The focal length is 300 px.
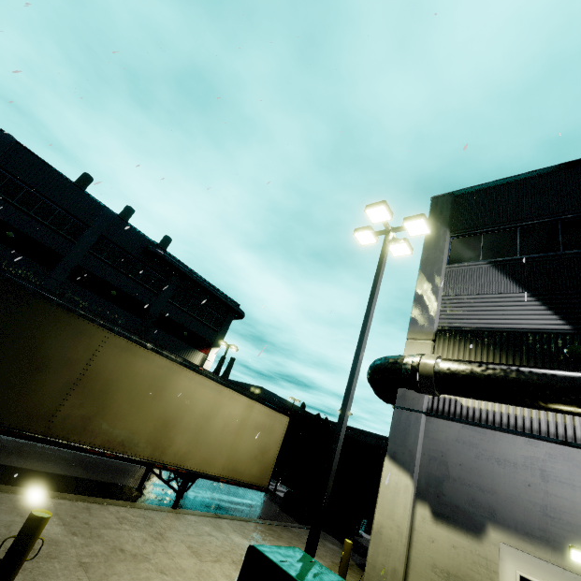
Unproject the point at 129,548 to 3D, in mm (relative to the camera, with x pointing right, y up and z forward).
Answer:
(-3086, -4962, 5803)

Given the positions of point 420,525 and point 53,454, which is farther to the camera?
point 53,454

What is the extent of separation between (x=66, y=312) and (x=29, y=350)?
1.01 metres

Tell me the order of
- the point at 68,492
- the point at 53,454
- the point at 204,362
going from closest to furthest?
the point at 68,492 < the point at 53,454 < the point at 204,362

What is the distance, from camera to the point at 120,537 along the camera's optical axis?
607 centimetres

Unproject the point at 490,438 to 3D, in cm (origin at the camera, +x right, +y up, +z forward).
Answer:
(554, -409, 828)

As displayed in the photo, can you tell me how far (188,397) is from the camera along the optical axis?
354 inches

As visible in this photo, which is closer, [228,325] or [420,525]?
[420,525]

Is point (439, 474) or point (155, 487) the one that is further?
point (155, 487)

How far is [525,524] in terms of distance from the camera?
277 inches

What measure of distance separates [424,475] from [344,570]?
3331 millimetres

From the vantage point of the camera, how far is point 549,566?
6.55 m

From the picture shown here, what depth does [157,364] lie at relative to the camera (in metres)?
8.39

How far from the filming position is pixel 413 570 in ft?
25.5

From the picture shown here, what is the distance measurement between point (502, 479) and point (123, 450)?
971 cm

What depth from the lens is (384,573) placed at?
26.0 feet

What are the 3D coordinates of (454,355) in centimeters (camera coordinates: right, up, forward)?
(551, -220, 1004)

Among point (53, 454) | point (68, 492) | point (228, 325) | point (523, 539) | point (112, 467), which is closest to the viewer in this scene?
point (523, 539)

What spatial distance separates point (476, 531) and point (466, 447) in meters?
1.89

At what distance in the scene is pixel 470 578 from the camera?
711 cm

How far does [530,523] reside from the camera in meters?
6.99

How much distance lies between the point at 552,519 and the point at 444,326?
18.3 ft

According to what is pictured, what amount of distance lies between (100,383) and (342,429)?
600cm
